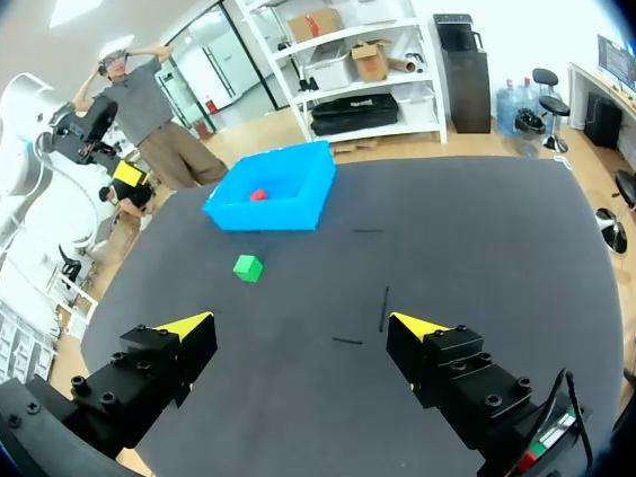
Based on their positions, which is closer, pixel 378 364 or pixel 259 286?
pixel 378 364

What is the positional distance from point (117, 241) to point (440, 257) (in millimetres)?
3138

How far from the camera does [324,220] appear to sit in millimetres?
396

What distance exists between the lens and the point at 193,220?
56.5 cm

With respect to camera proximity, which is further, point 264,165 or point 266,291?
point 264,165

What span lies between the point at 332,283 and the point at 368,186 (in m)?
0.195

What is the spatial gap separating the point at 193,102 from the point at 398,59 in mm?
3644

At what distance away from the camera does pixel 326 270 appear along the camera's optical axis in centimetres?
33.2

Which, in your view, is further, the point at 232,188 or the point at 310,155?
the point at 232,188

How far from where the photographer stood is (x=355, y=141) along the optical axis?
1.840m

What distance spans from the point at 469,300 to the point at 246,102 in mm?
4112

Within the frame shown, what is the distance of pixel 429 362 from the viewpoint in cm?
7.1

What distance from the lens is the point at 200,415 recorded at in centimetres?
23.2

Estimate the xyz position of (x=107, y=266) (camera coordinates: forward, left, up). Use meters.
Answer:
(2.138, 2.659, -0.375)

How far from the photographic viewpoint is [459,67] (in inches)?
43.80

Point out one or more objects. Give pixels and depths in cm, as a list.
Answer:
- box (291,213): 36.5 cm
- green cube (246,267): 34.8 cm

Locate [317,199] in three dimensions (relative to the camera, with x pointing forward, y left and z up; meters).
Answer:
(0.389, 0.001, 0.065)

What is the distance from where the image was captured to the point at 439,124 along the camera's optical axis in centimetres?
145.5
